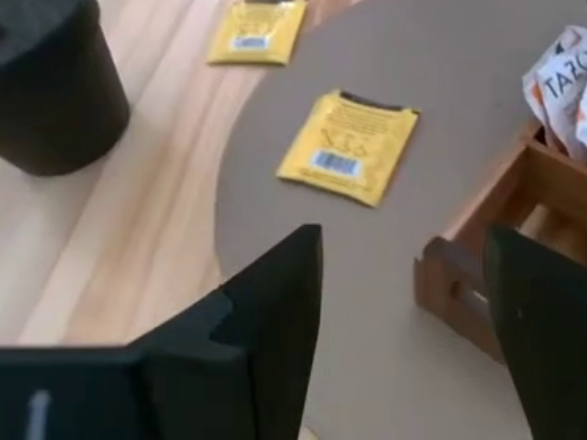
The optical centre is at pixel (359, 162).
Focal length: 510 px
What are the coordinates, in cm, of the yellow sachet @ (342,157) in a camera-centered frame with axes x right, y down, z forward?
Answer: (-1.0, -0.2, 30.4)
